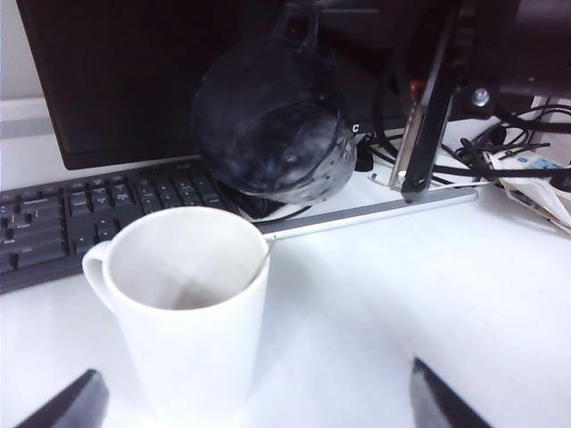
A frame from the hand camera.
Q1. Would cropping away the left half of the photo leave the part of the keyboard at pixel (52, 222) in it?
A1. no

Q2. If an object sitting exactly at the photo's centre swapped places with the keyboard at pixel (52, 222), which way would the keyboard at pixel (52, 222) move, left or right?
A2. right

Q3. If I add a logo on one half, which half keeps it off the white cup at pixel (175, 274), left or right?
A3. right

